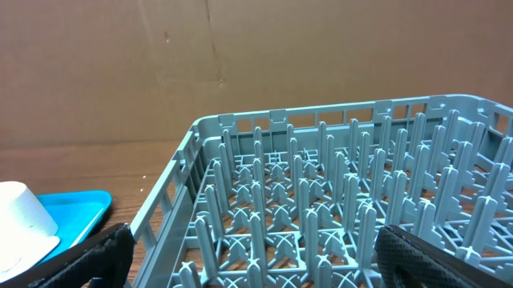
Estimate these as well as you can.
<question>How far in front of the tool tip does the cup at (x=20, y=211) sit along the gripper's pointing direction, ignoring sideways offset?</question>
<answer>18.9 centimeters</answer>
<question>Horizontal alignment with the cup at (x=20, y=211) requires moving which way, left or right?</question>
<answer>left</answer>
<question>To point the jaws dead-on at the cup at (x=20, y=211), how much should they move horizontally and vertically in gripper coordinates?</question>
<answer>left by 30.0 centimeters, down by 14.5 centimeters</answer>
